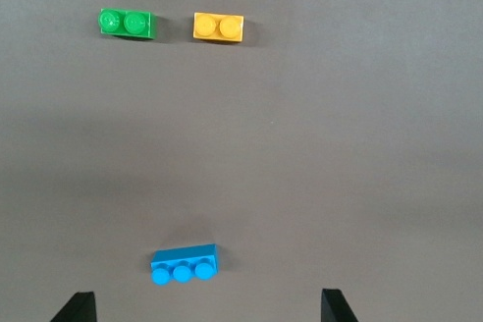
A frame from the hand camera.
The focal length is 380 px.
**Question:** If I push the green brick located at (128, 23) from its left side, will it move toward the centre or away from the centre of the photo?
(a) away from the centre
(b) toward the centre
**Answer:** (b)

**Question:** To grab the blue three-stud brick located at (184, 264), should the operator jog the gripper to the right or left, as seen in the camera image?
(a) right
(b) left
**Answer:** (b)

